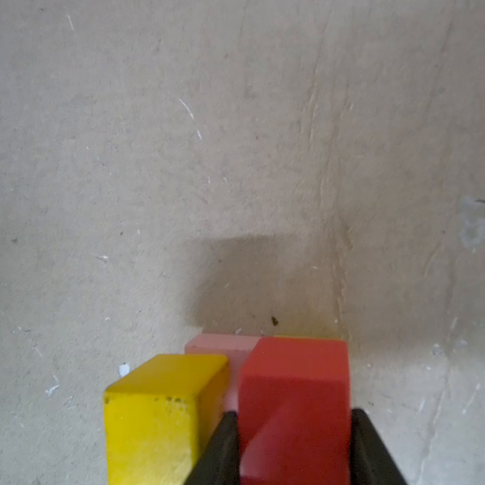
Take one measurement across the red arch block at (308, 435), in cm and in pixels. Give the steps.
Actual span ≈ 2.8 cm
Endpoints: (239, 435), (350, 435)
Apparent span = 350 - 239 = 111 px
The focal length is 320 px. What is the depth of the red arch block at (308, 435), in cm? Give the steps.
Distance from the camera = focal length · actual span / apparent span = 320 · 2.8 / 111 = 8.1 cm
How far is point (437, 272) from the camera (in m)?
0.120
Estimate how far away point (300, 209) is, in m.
0.126
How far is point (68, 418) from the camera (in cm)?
14.3
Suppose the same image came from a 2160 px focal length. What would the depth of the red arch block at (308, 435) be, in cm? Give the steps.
Distance from the camera = focal length · actual span / apparent span = 2160 · 2.8 / 111 = 54.5 cm
